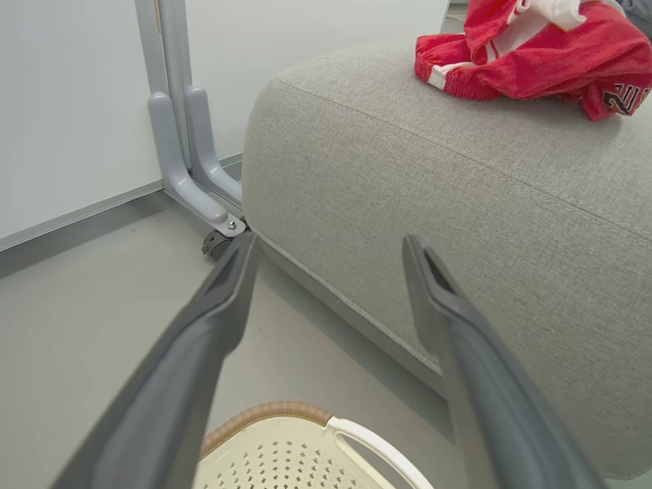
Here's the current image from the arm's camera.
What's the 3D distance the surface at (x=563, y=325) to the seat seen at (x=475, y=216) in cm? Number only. 10.6
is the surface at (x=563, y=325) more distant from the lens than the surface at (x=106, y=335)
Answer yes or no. No
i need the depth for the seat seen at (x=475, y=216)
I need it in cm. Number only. 29.9
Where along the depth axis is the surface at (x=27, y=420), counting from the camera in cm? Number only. 40.3
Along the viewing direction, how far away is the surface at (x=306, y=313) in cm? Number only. 56.9
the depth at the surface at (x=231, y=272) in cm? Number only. 8.9
